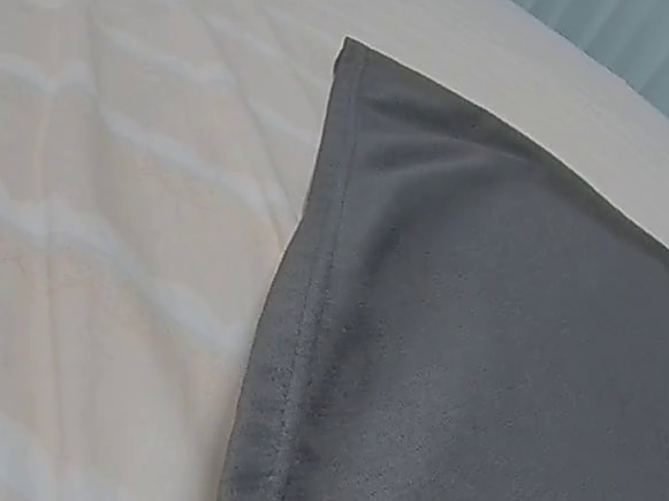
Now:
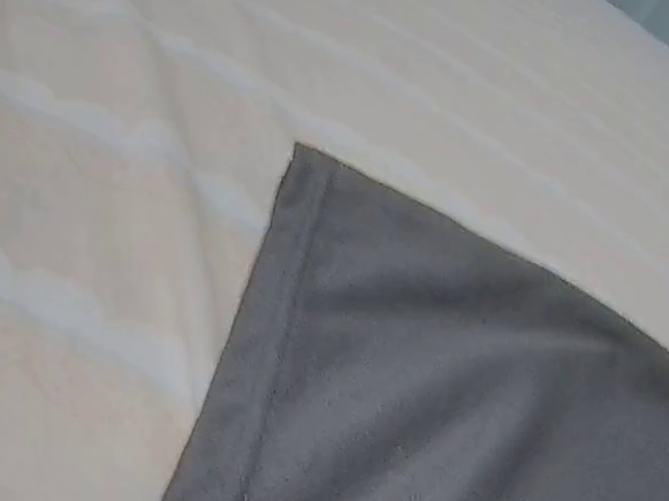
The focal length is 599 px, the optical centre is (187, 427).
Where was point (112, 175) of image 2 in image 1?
[201, 94]
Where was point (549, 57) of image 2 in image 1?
[498, 61]
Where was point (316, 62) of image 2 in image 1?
[321, 47]
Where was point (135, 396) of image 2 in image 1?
[241, 207]
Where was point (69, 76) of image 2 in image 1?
[157, 36]
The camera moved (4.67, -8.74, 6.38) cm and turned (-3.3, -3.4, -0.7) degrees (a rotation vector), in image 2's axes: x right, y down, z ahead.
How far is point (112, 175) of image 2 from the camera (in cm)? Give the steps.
In image 1: (201, 94)
Lens distortion: too large to triangulate
Depth ≈ 18.1 cm
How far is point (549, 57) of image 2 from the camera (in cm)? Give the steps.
In image 1: (498, 61)
Lens distortion: too large to triangulate
Depth ≈ 40.8 cm
